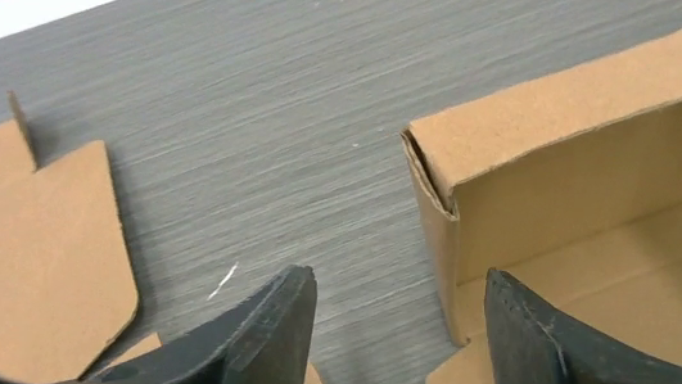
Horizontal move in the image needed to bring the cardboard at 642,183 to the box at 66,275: left.
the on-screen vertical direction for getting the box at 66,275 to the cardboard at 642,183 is up
